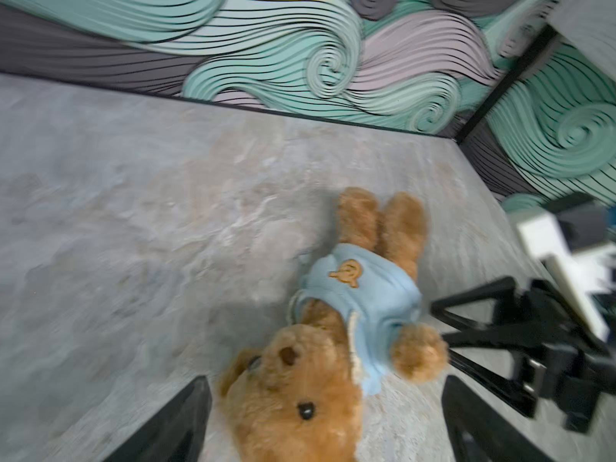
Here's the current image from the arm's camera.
**Which is farther away in this picture, the surface at (431, 108) or the surface at (130, 261)?**
The surface at (431, 108)

**I'm trying to tell which is farther from the camera, the surface at (422, 240) or the surface at (535, 289).**
The surface at (422, 240)

**Please identify which of the surface at (146, 364) and the surface at (267, 299) is nearest the camera.**
The surface at (146, 364)

**Camera-to-surface at (194, 283) range?**
0.312 meters

